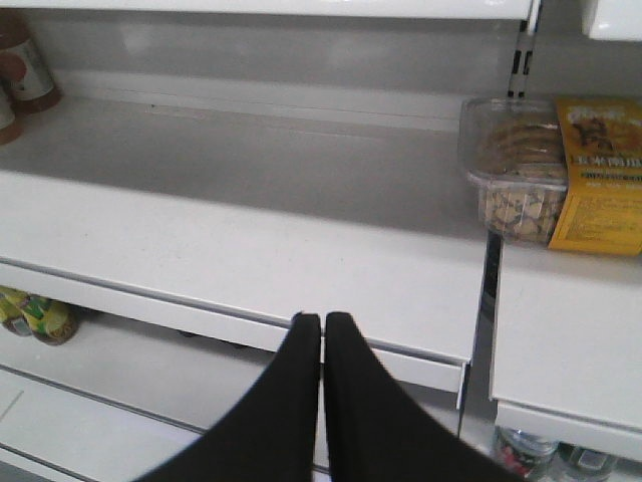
Query: How far is the spot at (83, 375) from me, looking through this camera?
[A] 45.9 centimeters [B] 80.1 centimeters [C] 26.3 centimeters [D] 15.1 centimeters
Result: B
Query: The spot at (606, 389) or the spot at (156, 456): which one is farther away from the camera?
[A] the spot at (156, 456) [B] the spot at (606, 389)
Result: A
Query: How far apart, point to point, are the spot at (606, 389) and the spot at (163, 98)?
[A] 38.1 centimeters [B] 70.8 centimeters [C] 131.8 centimeters [D] 245.2 centimeters
Result: B
Query: Checking: how far is the spot at (115, 158) from my camera right now?
[A] 113.1 centimeters [B] 26.3 centimeters [C] 69.6 centimeters [D] 42.8 centimeters
Result: C
